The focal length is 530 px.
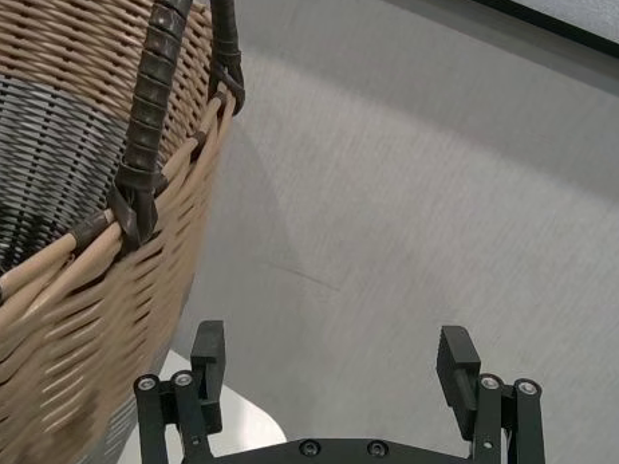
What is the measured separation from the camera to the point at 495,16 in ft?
1.588

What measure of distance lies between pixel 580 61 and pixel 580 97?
0.114 ft

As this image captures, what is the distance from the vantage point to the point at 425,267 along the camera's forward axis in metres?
0.624

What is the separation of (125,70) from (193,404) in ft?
1.240

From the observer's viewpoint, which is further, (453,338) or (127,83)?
(127,83)

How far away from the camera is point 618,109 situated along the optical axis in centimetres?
50.4

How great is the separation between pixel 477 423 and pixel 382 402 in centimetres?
62.8

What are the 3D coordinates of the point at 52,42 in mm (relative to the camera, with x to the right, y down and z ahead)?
(-211, -156, 420)

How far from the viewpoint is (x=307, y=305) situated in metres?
0.679

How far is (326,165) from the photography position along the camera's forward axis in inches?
22.98

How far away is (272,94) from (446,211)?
0.229 meters

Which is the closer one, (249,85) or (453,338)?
(453,338)

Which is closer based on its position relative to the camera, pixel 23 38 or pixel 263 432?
pixel 23 38

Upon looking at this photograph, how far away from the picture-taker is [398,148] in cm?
56.0

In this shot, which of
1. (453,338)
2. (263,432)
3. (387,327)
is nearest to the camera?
(453,338)

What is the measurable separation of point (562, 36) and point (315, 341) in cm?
45.4

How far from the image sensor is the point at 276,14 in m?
0.515

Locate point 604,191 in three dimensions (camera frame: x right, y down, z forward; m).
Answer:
(0.303, -0.042, 0.544)

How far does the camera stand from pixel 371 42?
513mm

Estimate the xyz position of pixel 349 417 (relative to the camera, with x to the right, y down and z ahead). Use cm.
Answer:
(5.5, 26.0, 76.1)

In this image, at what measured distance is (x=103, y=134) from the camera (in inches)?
18.39

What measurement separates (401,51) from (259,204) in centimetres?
23.5

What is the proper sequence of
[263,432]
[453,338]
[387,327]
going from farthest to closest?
[387,327], [263,432], [453,338]
